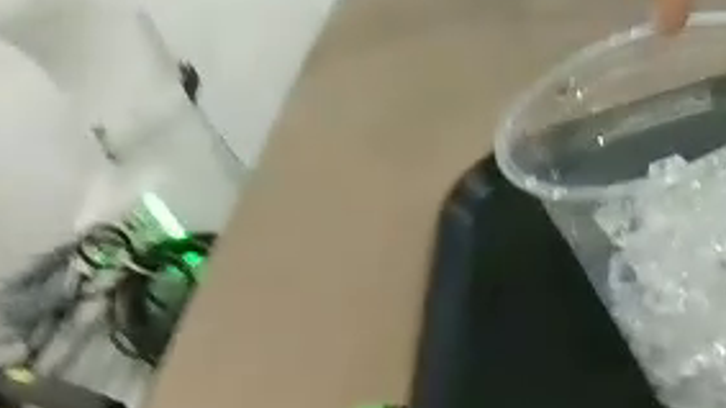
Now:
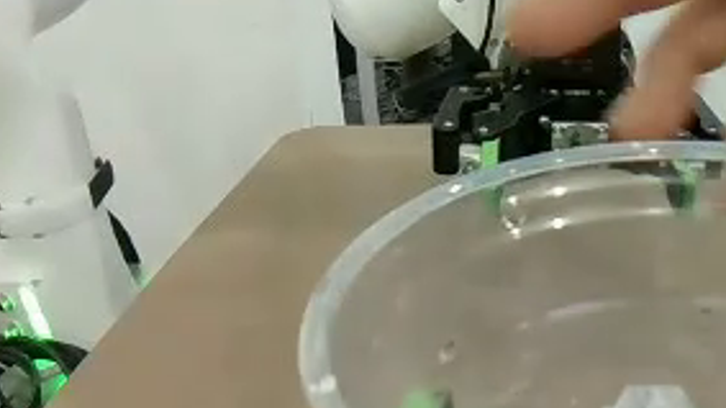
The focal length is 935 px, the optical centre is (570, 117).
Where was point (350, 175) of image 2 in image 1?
[408, 2]
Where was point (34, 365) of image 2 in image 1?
[182, 259]
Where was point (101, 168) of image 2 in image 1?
[184, 70]
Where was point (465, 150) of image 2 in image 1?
out of view
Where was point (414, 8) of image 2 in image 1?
out of view
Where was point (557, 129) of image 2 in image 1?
out of view
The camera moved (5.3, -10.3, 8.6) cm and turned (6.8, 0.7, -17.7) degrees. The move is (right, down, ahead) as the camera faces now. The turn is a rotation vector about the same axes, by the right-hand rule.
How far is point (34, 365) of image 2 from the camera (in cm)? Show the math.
Match in image 1: (182, 259)
Lens distortion: too large to triangulate
Depth by eye: about 68.1 cm
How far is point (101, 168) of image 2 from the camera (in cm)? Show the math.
Match in image 1: (184, 70)
Lens distortion: too large to triangulate
Depth by eye: about 76.9 cm
